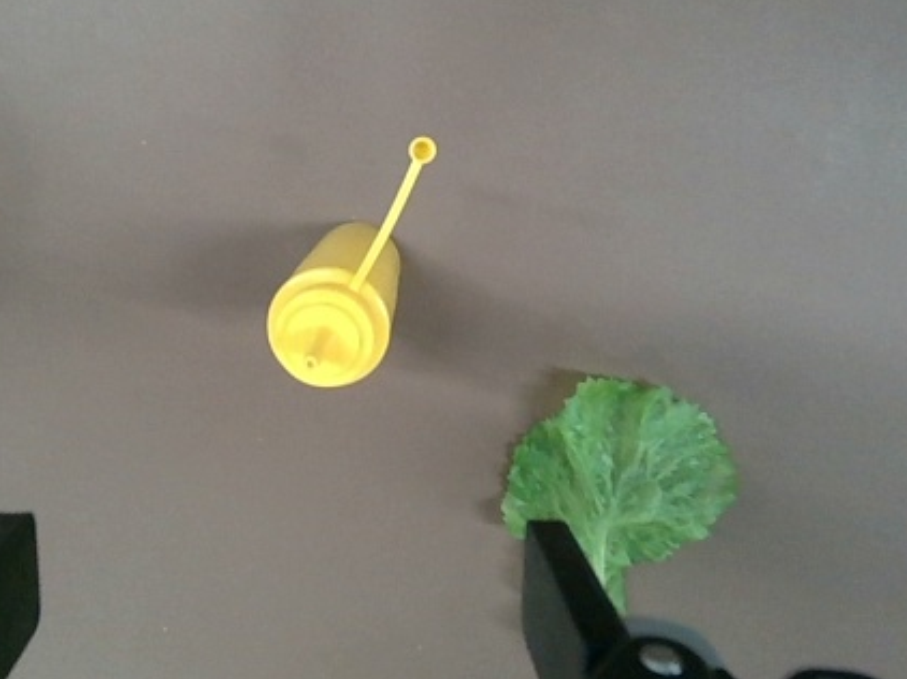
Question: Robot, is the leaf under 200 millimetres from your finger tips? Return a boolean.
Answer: false

